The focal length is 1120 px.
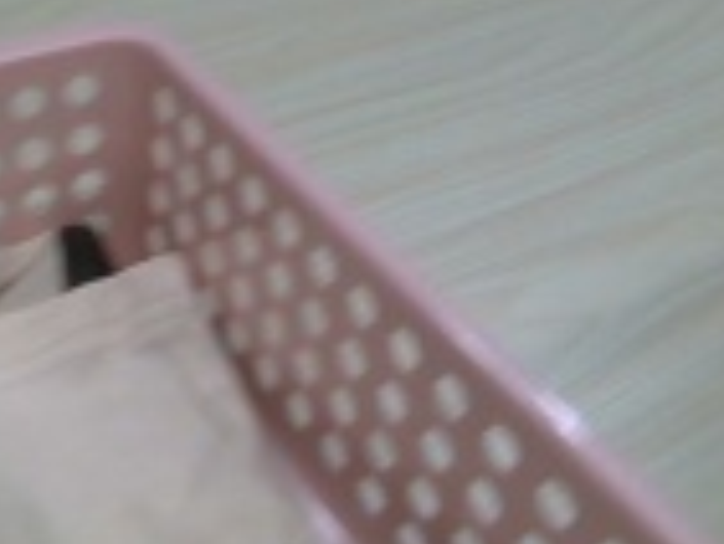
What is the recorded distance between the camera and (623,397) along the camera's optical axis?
33.3cm

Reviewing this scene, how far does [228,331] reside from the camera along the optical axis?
0.988ft

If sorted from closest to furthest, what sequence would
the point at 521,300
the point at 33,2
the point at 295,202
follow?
the point at 295,202 < the point at 521,300 < the point at 33,2

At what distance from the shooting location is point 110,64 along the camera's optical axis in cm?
29.7

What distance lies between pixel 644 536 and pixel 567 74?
0.993 ft

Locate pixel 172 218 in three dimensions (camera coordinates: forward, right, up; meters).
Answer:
(0.312, -0.054, 0.016)

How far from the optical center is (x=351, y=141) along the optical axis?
41.7 centimetres

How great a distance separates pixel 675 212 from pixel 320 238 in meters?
0.19

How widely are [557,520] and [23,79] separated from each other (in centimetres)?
17.4

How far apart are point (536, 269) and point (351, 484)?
5.05 inches

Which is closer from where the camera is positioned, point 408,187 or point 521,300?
point 521,300

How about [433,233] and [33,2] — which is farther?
[33,2]

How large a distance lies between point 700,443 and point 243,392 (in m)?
0.13

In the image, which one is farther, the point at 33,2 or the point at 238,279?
the point at 33,2

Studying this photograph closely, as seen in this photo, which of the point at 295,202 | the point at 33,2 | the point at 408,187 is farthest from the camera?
the point at 33,2

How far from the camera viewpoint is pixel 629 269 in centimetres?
37.6

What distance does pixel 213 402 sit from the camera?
0.939 feet

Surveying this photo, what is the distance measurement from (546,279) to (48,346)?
0.16m

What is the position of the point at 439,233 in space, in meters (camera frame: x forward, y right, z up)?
(0.380, 0.025, 0.014)

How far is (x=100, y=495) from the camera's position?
25.7 cm

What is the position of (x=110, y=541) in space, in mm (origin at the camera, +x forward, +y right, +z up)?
(251, -56, -59)

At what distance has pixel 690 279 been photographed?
1.230ft

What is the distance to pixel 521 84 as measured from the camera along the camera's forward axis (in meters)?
0.46
